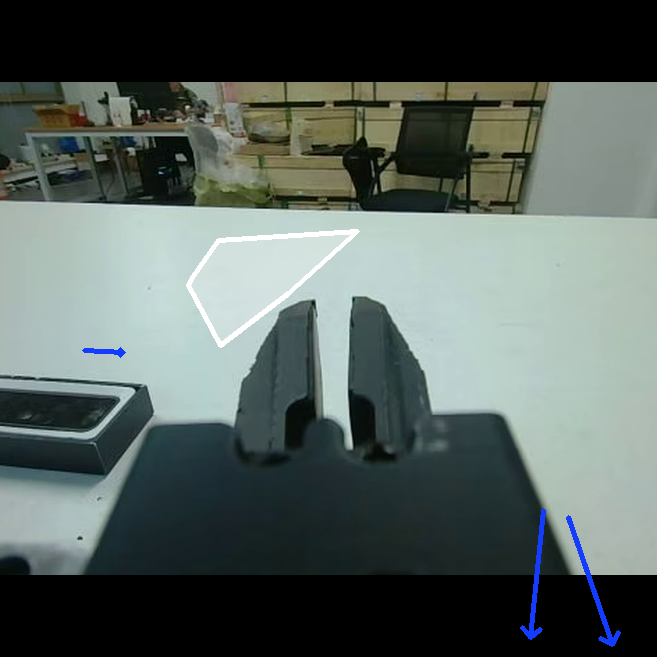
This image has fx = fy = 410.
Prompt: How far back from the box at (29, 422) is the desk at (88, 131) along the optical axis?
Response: About 280 cm.

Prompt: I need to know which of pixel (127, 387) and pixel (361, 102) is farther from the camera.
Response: Pixel (361, 102).

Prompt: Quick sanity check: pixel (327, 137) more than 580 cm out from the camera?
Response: No.

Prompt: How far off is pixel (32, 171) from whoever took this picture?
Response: About 381 cm.

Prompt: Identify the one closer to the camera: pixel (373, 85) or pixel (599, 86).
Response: Pixel (599, 86).

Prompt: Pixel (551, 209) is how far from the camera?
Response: About 241 cm.

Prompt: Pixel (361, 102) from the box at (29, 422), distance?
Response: About 284 cm.

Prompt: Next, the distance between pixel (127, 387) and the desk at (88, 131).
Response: About 354 cm.

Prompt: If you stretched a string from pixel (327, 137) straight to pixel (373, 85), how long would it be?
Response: About 41 cm.

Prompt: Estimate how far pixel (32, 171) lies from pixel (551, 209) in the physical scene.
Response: About 434 cm.

